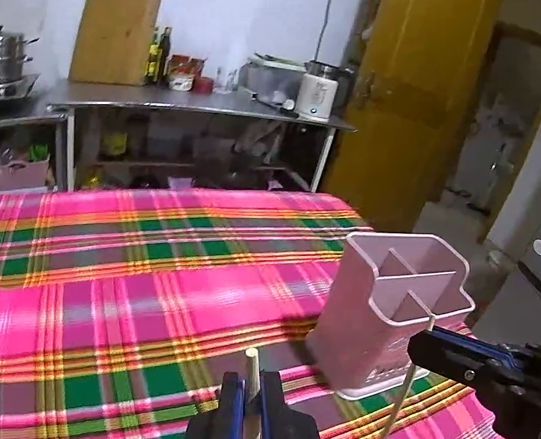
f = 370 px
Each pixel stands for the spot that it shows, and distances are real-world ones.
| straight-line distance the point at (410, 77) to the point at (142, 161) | 1.31 m |
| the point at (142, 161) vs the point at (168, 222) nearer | the point at (168, 222) |
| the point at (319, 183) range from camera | 1.77 m |
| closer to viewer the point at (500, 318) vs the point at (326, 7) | the point at (500, 318) |
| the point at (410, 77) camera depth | 1.60 m |
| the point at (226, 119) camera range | 1.63 m |
